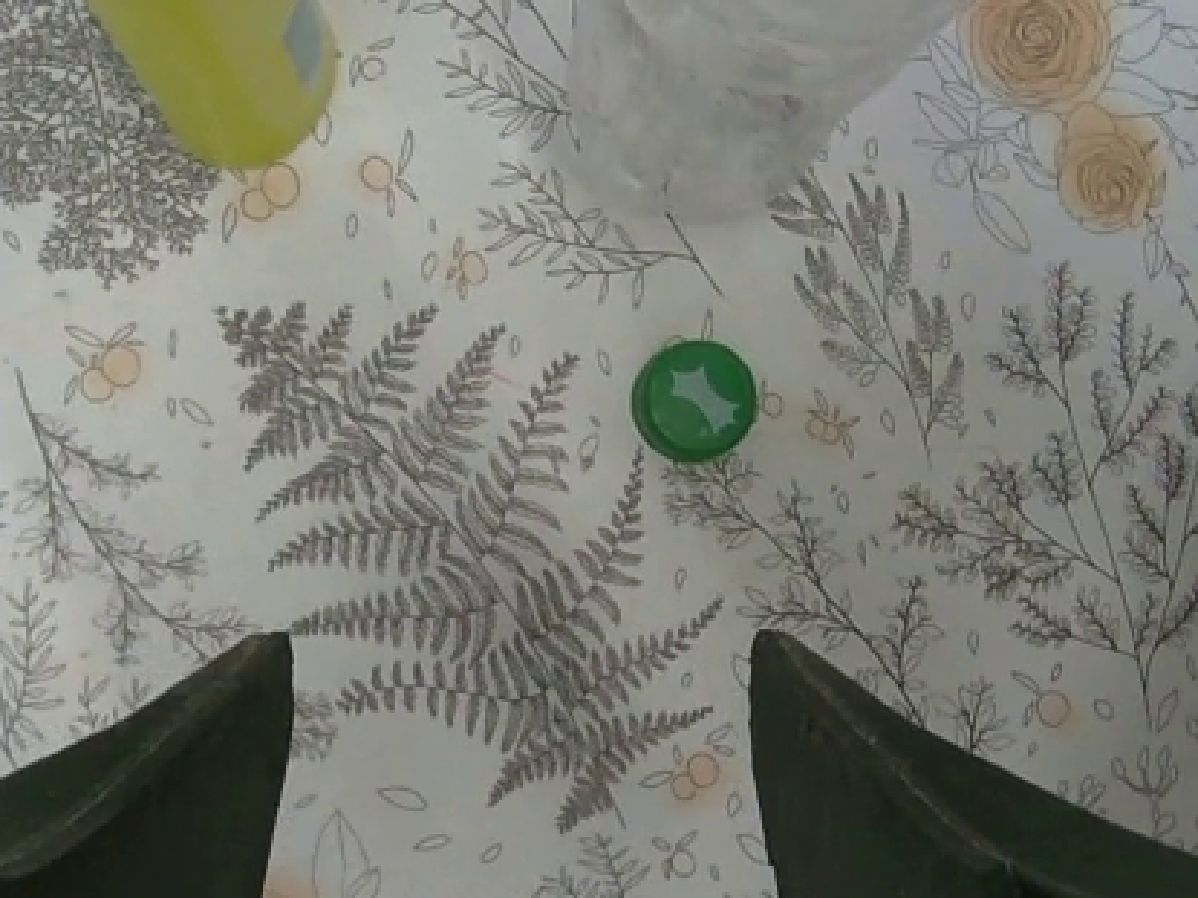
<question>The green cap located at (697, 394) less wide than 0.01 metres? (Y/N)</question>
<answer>N.</answer>
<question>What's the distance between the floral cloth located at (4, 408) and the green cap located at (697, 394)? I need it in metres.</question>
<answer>0.171 metres.</answer>
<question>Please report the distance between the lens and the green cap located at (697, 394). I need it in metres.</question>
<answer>0.276 metres.</answer>
